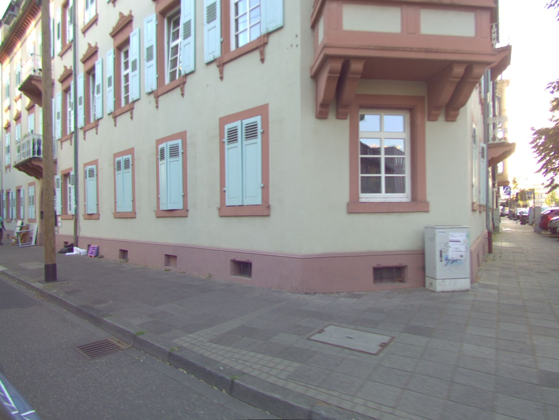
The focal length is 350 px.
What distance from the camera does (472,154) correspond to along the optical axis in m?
6.28

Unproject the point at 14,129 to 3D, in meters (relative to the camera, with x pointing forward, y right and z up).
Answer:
(20.44, -15.69, 4.61)

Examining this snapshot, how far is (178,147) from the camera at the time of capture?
820 cm

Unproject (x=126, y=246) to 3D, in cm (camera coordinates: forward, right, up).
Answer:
(1011, -446, -104)

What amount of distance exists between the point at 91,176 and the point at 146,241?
4.32 meters

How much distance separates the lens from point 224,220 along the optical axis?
23.3ft

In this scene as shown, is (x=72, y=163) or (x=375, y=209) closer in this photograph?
(x=375, y=209)

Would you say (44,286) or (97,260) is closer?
(44,286)

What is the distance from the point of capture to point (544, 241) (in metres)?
15.4

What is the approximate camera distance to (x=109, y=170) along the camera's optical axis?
11000mm

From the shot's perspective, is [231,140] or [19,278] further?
[19,278]

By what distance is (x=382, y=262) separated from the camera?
587 cm

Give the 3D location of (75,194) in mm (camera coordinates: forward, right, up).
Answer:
(12926, -7616, 575)

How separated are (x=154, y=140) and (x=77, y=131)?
6.01m

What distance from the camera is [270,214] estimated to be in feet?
20.5

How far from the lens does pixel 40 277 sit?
843 centimetres

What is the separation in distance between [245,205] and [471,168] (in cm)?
412

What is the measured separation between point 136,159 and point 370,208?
6872mm

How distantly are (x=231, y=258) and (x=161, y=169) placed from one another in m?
3.27

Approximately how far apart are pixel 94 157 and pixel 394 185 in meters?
10.1

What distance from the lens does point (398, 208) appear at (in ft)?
19.5

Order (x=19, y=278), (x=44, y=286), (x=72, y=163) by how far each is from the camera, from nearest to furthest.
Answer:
1. (x=44, y=286)
2. (x=19, y=278)
3. (x=72, y=163)

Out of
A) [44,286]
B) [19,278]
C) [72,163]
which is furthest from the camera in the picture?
[72,163]
